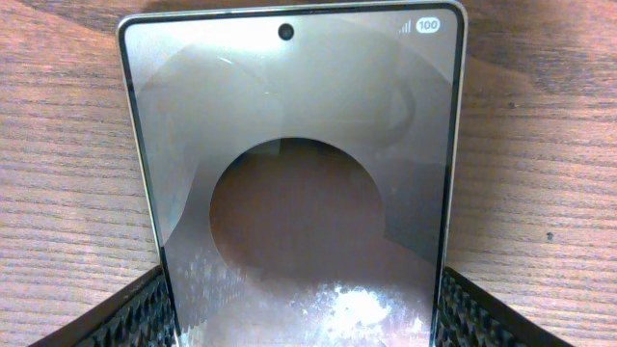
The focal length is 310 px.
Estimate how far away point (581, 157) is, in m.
0.084
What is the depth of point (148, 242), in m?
0.094
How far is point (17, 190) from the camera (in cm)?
9.0
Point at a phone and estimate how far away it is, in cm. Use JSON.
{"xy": [294, 99], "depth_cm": 7.5}
